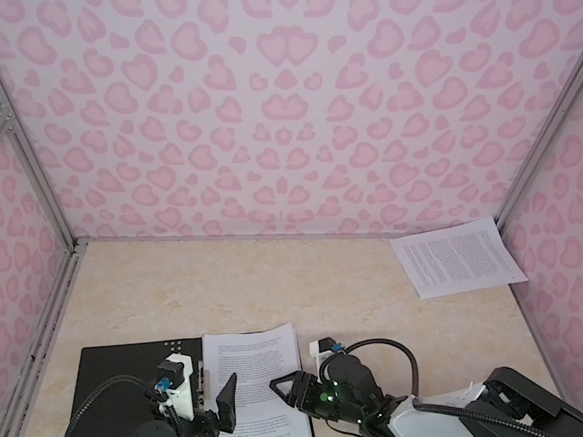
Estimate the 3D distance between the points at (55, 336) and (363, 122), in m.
0.870
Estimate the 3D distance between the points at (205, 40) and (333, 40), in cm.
25.3
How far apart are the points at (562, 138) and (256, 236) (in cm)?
76.2
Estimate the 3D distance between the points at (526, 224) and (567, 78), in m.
0.361
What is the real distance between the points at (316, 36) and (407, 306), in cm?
63.7
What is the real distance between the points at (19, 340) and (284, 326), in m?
0.623
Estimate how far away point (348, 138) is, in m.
1.045
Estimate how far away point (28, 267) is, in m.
1.088
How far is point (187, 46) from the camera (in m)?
0.893
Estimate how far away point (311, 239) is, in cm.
123.3
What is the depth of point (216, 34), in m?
0.873
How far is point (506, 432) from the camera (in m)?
0.482
